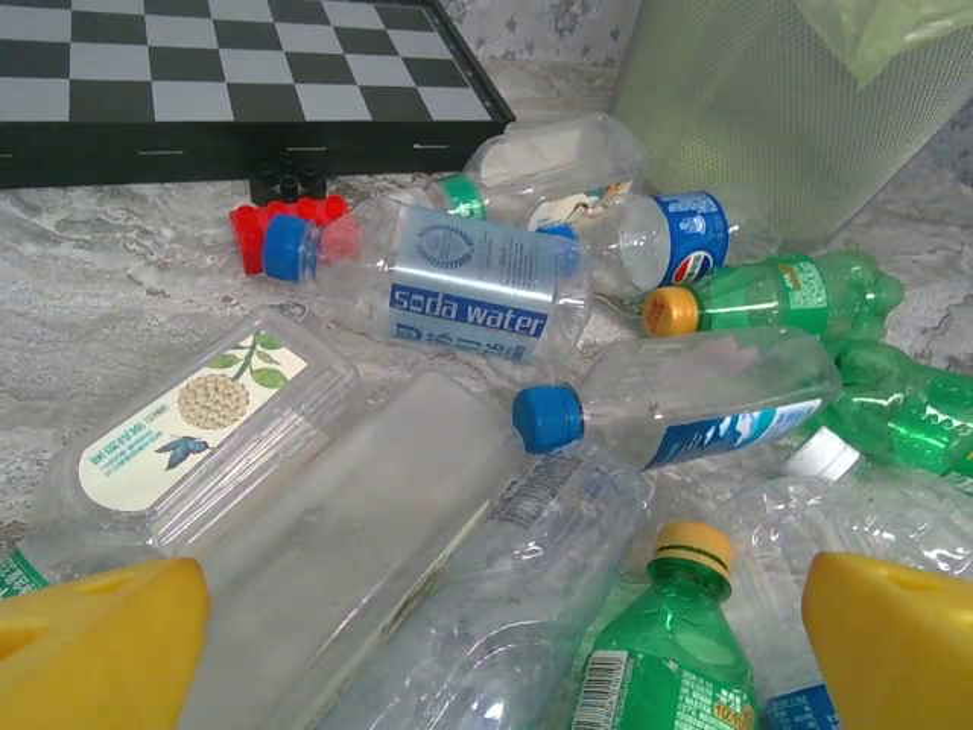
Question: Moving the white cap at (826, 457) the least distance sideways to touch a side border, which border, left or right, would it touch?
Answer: right

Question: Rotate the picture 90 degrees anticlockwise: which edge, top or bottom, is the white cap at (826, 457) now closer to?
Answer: top

